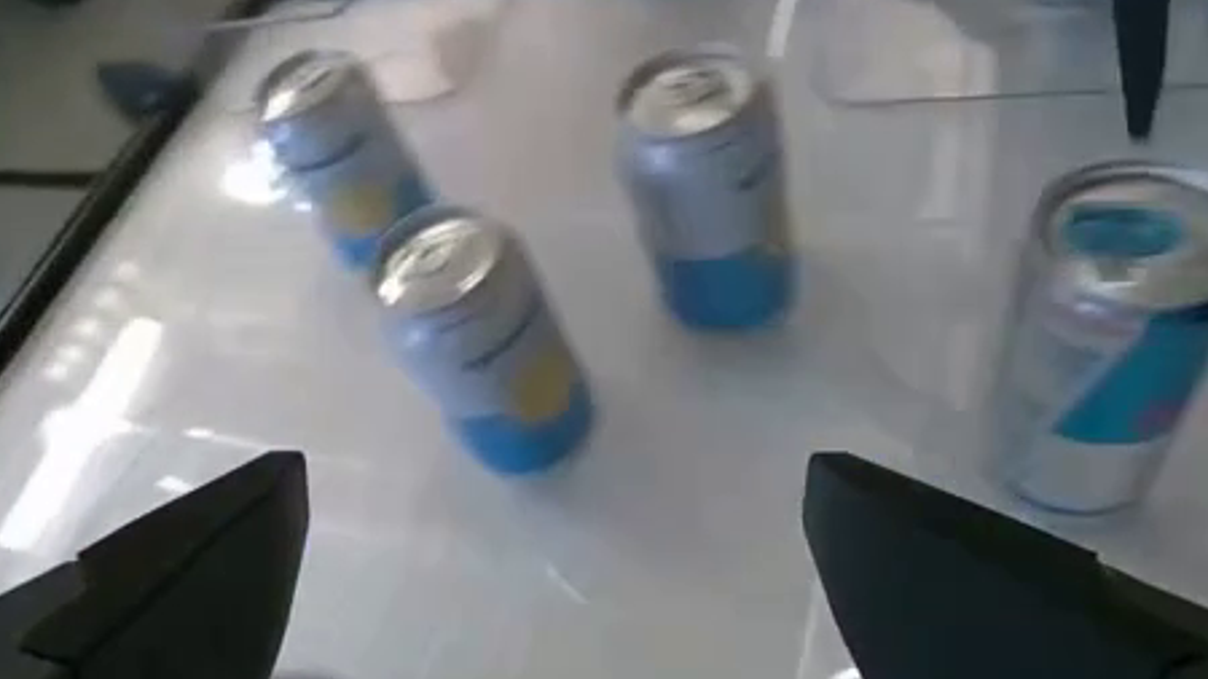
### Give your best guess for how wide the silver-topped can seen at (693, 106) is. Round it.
roughly 2 in

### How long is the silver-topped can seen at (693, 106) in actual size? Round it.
Looks like 5 in.

